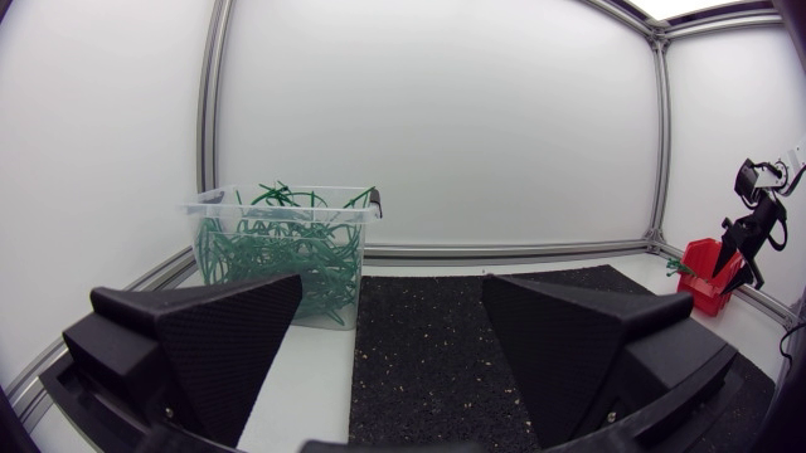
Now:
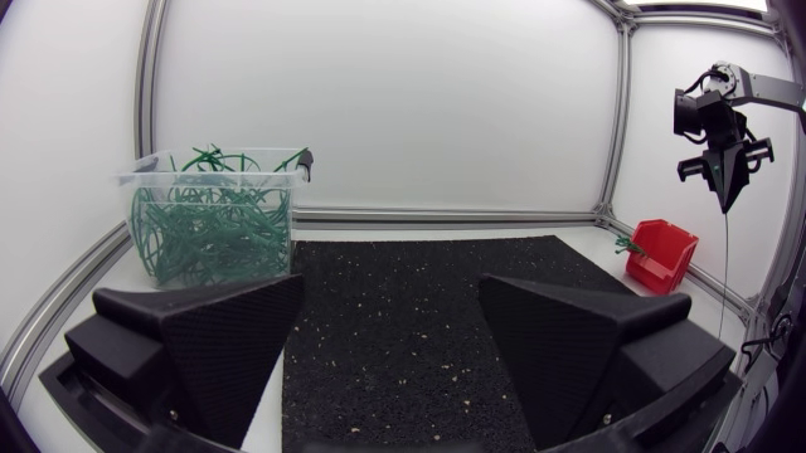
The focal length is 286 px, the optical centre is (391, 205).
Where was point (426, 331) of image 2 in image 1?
[490, 359]
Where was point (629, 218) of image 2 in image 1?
[679, 241]
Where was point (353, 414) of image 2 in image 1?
[419, 435]
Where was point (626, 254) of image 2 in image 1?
[677, 277]
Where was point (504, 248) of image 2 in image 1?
[561, 279]
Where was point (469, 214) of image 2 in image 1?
[526, 248]
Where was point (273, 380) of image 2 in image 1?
[341, 402]
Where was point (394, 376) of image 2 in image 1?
[460, 400]
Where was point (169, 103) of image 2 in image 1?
[231, 141]
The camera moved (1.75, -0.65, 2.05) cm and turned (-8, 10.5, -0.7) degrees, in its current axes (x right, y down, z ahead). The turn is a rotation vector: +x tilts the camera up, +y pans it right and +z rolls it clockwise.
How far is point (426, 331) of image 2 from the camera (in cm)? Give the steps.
Match in image 1: (490, 359)
Lens distortion: too large to triangulate
Estimated depth: about 30.8 cm
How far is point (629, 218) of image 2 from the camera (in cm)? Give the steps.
Match in image 1: (679, 241)
Lens distortion: too large to triangulate
Estimated depth: about 71.8 cm
